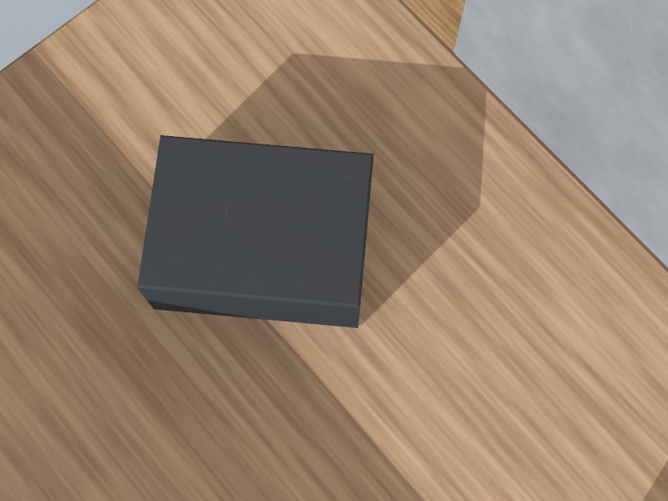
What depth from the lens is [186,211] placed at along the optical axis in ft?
0.968

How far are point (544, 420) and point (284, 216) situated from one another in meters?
0.100

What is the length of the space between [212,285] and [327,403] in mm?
53

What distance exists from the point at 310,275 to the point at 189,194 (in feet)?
0.141

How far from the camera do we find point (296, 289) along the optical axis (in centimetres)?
28.9

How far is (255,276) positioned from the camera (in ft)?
0.950

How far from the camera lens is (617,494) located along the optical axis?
0.301 meters

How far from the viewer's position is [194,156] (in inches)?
11.81

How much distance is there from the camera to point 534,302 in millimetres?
317

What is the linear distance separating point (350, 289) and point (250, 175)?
4.5 centimetres

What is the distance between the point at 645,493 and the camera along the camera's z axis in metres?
0.301

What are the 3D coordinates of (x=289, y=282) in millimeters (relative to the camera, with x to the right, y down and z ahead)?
(-13, 9, 289)

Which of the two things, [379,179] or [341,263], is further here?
[379,179]

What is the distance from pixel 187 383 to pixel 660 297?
149 millimetres

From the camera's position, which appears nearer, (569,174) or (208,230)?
(208,230)

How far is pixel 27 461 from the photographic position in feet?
0.998

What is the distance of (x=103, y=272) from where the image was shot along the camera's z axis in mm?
320

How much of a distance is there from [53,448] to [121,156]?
9.5cm

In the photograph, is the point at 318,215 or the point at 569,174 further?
the point at 569,174

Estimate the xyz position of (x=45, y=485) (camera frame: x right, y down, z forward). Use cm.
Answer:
(-8.6, 7.0, 30.2)

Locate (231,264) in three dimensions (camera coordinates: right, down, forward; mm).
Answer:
(-29, 4, 291)
